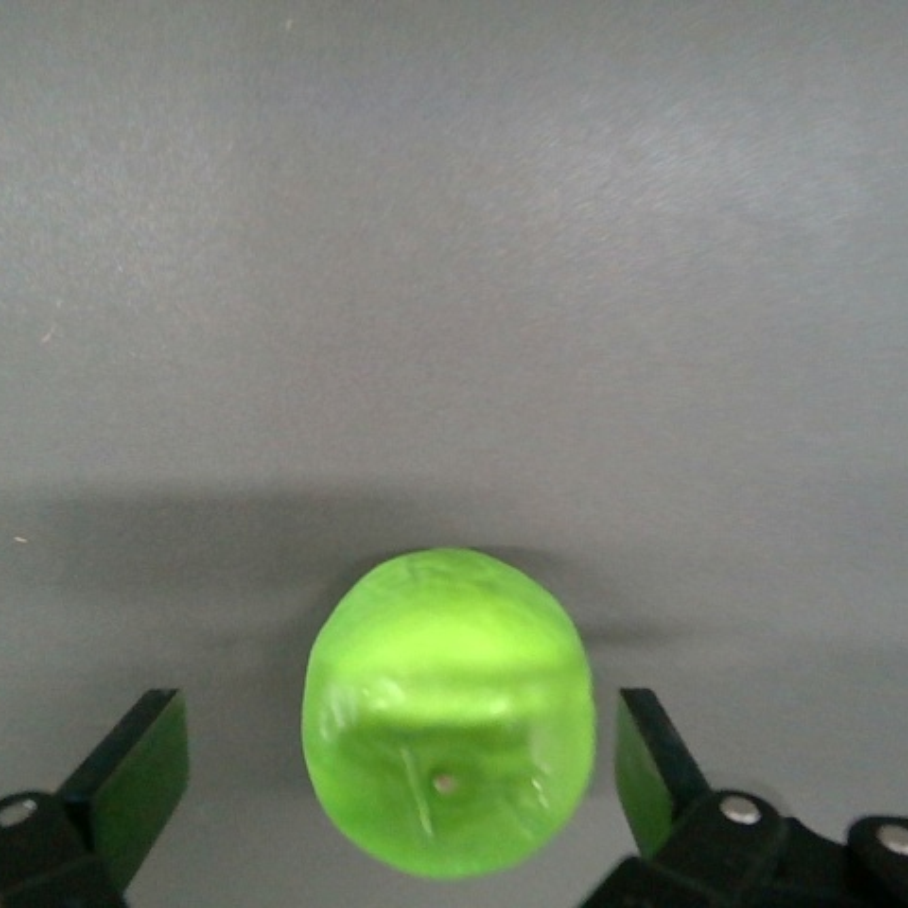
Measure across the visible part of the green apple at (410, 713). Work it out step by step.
Physical size ≈ 6.9 cm
Edges: (303, 713), (593, 713)
Apparent size = 593 − 303 = 290 px
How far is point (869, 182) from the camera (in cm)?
20.8
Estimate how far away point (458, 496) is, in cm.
22.2
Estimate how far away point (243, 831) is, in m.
0.240
